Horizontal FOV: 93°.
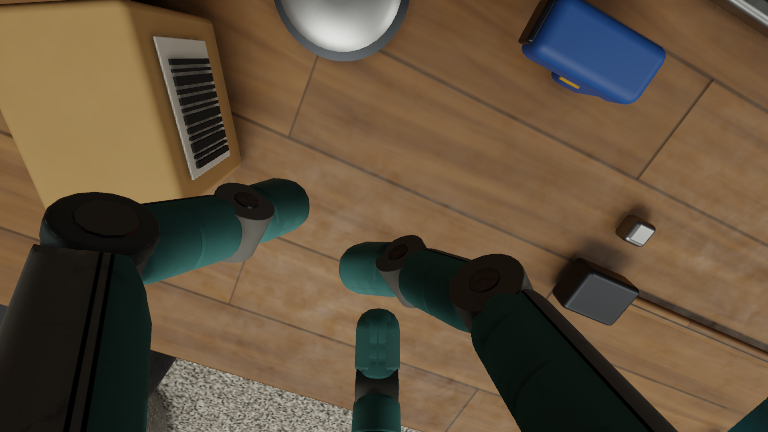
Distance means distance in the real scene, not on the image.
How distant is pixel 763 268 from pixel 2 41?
925 millimetres

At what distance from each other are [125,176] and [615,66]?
0.440 m

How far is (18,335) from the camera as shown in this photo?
6.1 centimetres

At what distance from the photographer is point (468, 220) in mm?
515

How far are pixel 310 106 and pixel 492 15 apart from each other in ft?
0.768

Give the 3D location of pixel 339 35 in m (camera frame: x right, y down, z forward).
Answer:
(-0.048, -0.193, 0.394)

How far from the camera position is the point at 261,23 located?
1.354ft

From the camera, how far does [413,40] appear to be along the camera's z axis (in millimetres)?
423

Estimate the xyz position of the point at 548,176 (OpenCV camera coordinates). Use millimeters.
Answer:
(220, -53, 491)

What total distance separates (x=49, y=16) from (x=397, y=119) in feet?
1.059

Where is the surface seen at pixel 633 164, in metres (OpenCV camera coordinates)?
(0.331, -0.068, 0.487)

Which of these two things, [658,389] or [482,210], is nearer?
[482,210]

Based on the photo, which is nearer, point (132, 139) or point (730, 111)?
point (132, 139)

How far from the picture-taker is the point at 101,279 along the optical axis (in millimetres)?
72

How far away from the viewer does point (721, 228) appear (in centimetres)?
52.8

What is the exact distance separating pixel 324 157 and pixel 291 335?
0.299 metres

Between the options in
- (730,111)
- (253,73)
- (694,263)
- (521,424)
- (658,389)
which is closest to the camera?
(521,424)

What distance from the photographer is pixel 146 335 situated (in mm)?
74

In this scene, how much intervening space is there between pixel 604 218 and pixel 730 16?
10.45 inches

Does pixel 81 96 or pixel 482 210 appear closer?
pixel 81 96

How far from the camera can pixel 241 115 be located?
0.452 m

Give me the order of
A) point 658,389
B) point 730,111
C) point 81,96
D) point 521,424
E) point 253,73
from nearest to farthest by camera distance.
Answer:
1. point 521,424
2. point 81,96
3. point 253,73
4. point 730,111
5. point 658,389

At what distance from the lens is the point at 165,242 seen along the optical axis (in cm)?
9.3
